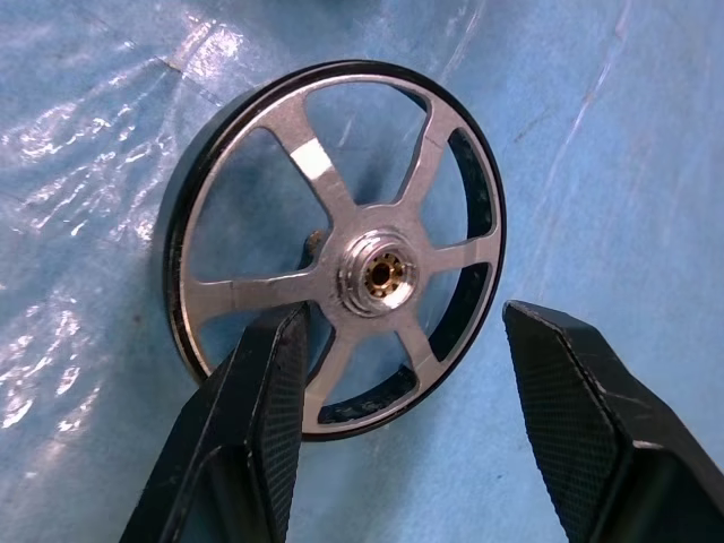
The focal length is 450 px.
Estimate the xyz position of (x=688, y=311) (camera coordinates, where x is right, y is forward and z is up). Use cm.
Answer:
(16.4, 21.8, -1.9)

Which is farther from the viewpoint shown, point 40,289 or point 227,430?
point 40,289

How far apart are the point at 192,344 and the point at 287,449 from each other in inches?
1.11

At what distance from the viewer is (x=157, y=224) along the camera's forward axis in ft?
0.331

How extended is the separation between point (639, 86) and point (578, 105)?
0.158ft

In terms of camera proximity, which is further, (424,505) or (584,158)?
(584,158)

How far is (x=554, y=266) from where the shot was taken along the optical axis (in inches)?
6.63

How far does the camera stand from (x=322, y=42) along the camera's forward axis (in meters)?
0.121

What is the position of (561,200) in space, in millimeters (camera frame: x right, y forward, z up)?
(80, 172, 28)

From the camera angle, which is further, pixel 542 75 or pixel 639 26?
pixel 639 26

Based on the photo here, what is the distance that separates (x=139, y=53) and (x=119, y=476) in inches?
3.73

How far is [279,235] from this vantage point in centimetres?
11.4

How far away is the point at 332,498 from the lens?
12.1 cm

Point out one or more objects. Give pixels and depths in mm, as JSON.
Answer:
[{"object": "silver spoked rotor", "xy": [341, 243], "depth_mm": 91}]

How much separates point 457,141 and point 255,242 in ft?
0.179

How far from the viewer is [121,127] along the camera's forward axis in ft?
0.323

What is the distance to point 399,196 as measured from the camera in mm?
98

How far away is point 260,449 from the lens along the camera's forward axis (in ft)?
0.205
